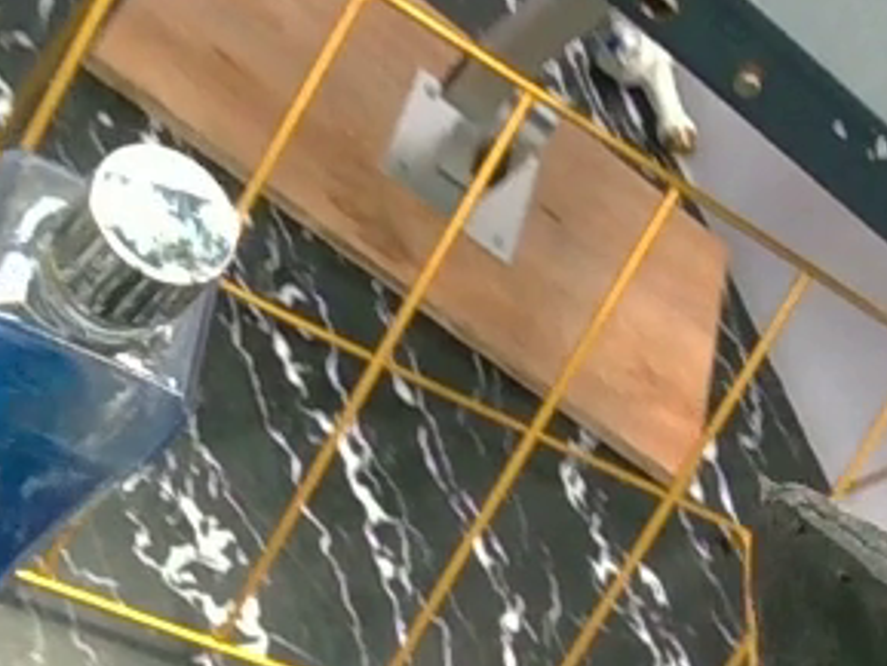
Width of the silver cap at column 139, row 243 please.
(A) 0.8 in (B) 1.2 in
(B) 1.2 in

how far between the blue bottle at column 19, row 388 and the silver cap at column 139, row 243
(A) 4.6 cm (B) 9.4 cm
(A) 4.6 cm

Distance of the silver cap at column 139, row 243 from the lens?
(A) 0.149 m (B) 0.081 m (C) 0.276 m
(C) 0.276 m

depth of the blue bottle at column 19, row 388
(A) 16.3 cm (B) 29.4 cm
(B) 29.4 cm

